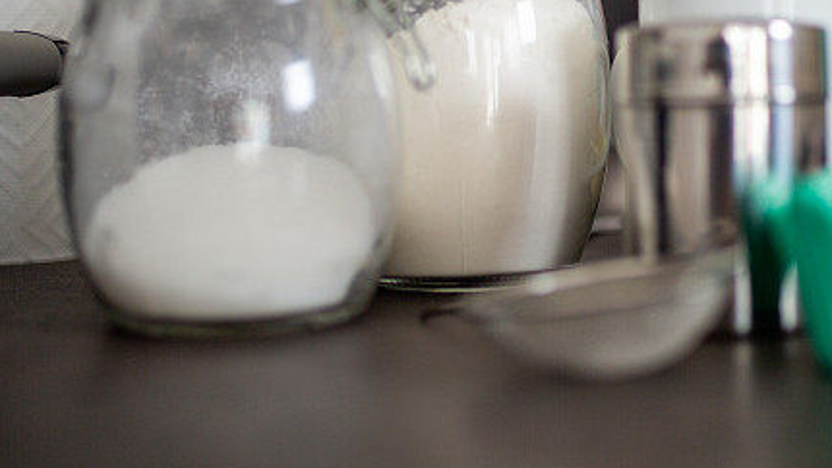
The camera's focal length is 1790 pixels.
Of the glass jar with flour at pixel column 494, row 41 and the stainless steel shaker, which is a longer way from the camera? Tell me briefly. It's the glass jar with flour.
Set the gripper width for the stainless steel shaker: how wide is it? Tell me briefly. 3 inches
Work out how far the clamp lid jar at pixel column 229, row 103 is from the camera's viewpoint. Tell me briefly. Approximately 23 inches.
